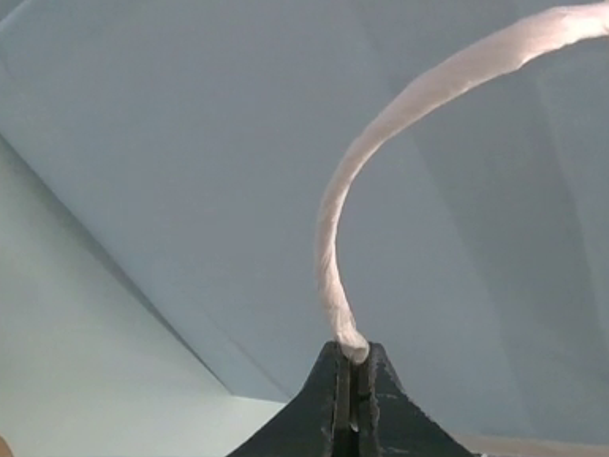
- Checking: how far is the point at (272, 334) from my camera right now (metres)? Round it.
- 0.27 m
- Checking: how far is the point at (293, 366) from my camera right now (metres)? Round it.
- 0.28 m
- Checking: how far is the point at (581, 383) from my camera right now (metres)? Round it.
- 0.16 m
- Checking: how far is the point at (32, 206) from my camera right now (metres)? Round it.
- 0.29 m
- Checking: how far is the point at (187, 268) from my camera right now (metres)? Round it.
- 0.27 m
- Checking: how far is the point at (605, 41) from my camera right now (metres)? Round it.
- 0.10 m
